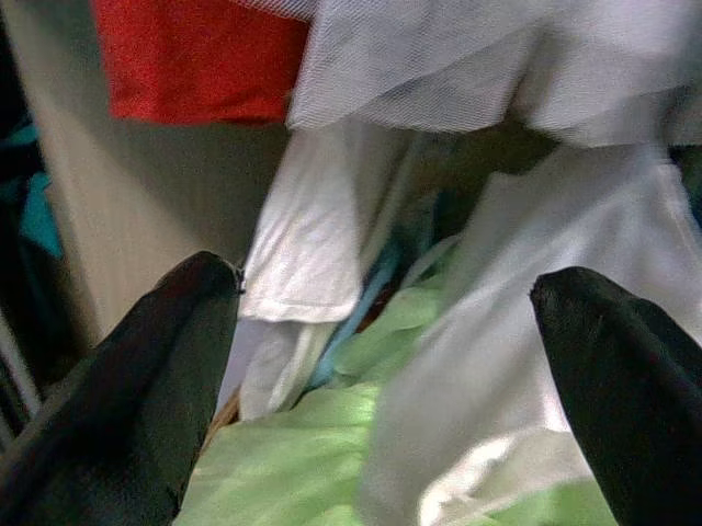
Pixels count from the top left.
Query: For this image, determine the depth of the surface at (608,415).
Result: About 2.9 inches
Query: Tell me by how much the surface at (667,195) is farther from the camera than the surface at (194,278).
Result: About 4.3 inches
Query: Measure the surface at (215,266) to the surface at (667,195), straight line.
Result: About 7.6 inches
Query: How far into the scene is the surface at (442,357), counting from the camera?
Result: About 11.7 inches
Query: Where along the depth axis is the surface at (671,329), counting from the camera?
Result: About 2.8 inches
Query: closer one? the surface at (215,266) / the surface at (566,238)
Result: The surface at (215,266)
